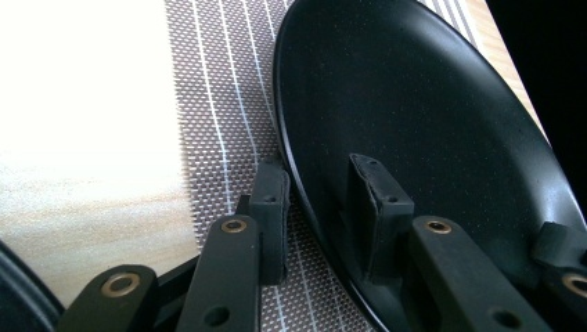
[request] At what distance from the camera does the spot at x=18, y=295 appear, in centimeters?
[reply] around 7.5cm
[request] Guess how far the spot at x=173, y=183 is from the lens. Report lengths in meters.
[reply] around 0.104m
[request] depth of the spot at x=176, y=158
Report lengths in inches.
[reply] around 4.2in
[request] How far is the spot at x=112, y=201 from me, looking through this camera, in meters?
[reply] around 0.093m
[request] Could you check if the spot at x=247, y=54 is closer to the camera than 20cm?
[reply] yes
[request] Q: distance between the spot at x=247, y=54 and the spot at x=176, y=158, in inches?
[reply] around 2.4in
